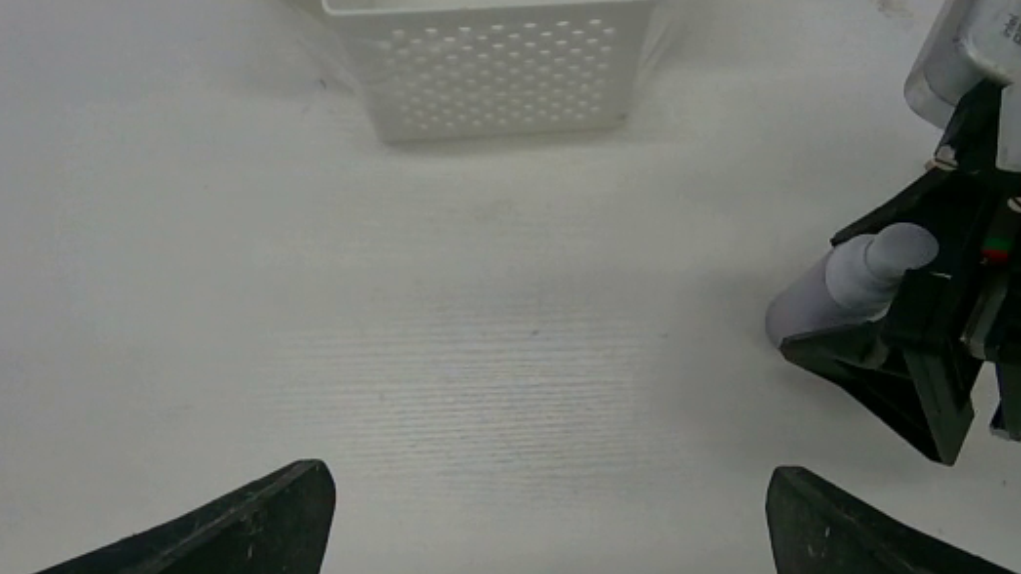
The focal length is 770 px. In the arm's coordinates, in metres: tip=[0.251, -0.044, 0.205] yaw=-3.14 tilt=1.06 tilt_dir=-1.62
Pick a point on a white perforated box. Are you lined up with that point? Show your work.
White perforated box: at (461, 51)
Spot straight below the gripper: (530, 506)
Gap right in the image ≈ -0.031 m
Gap up in the image ≈ 0.169 m
Image right, in the arm's axes = (cos(yaw), sin(yaw)) = (cos(-3.14), sin(-3.14)) = (-1.000, -0.002)
Image up, in the arm's axes = (-sin(yaw), cos(yaw)) = (0.002, -1.000)
Move = gap right × image right + gap up × image up = -0.031 × (-1.000, -0.002) + 0.169 × (0.002, -1.000) = (0.031, -0.169) m
New position = tip + move = (0.251, -0.044) + (0.031, -0.169) = (0.282, -0.213) m
Length of the move = √(0.031² + (-0.169)²) = 0.172 m
Lined up (within 0.02 m)? 0.172 ≥ 0.02, so no
